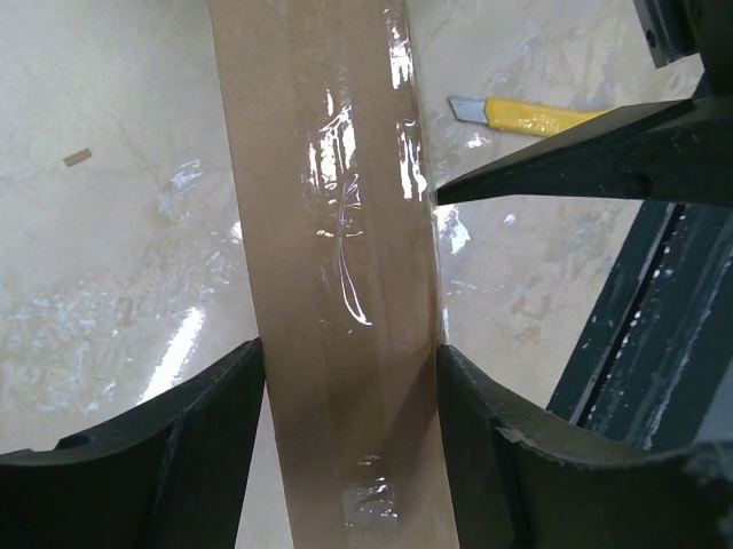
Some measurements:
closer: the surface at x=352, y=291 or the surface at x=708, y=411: The surface at x=352, y=291.
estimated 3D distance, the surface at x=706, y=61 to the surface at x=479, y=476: 11.5 cm.
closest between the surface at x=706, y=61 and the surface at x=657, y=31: The surface at x=706, y=61.
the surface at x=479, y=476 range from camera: 8.9 cm.
